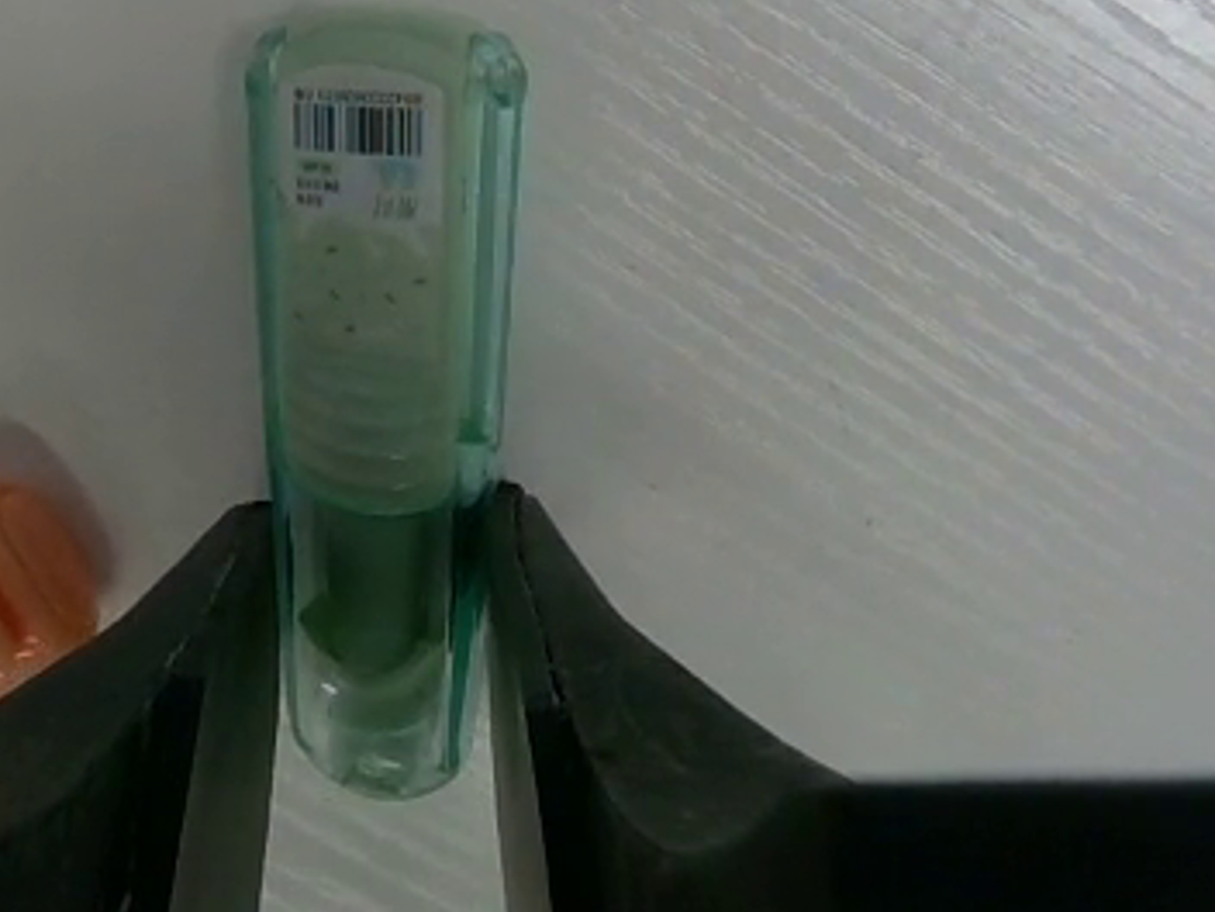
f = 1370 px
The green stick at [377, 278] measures 25 mm across.
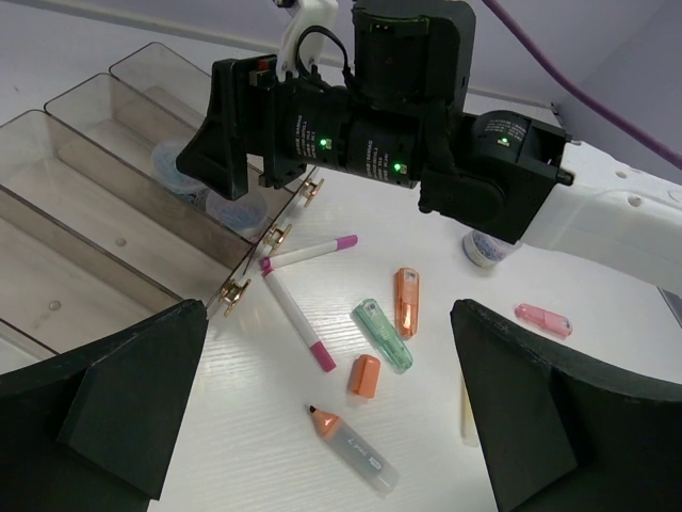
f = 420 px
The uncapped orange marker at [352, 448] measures 25 mm across.
